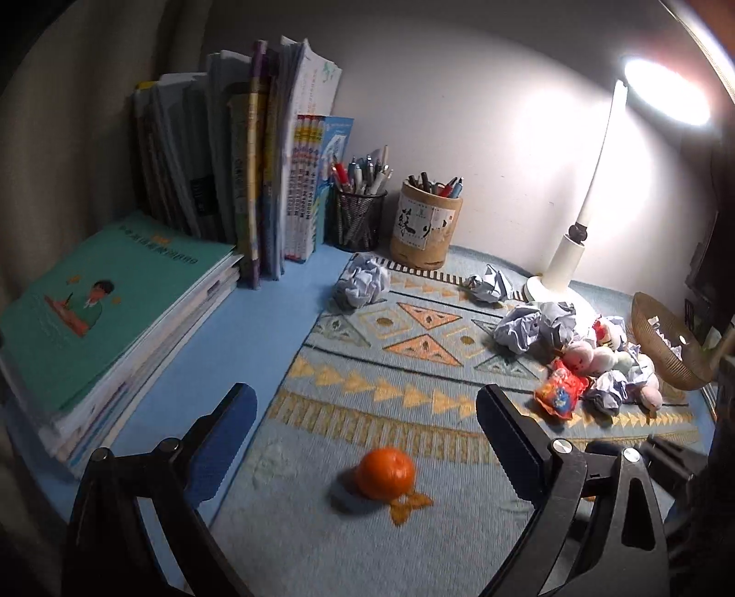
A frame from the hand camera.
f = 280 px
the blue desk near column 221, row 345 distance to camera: 255 mm
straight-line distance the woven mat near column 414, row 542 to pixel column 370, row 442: 87 mm
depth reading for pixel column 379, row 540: 139 mm
